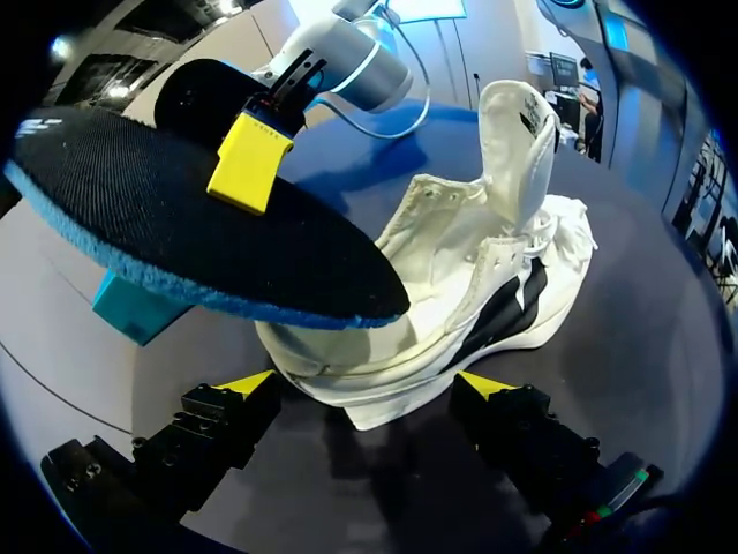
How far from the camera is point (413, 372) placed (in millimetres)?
113

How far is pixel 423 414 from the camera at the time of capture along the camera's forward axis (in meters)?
0.160

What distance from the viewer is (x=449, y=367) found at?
5.14 inches

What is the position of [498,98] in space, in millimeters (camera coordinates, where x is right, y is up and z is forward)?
(70, 98, 87)

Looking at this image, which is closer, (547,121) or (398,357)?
(547,121)

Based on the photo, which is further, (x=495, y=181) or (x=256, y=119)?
(x=495, y=181)

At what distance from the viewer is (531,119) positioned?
0.252 feet

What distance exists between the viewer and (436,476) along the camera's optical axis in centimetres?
12.8

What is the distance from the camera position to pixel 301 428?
17.6 cm

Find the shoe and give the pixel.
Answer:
[461,290]

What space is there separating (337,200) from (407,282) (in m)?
0.243

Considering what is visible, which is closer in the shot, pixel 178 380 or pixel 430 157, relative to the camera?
pixel 178 380

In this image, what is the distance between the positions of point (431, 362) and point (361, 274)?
0.063 metres

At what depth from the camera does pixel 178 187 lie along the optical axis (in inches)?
1.88

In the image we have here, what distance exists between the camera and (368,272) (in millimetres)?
90

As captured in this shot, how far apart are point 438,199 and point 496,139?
0.053 m

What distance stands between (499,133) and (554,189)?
243mm

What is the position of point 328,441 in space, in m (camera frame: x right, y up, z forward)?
(-0.031, -0.127, 0.164)

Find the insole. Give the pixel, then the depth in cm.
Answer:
(197, 221), 4.6 cm
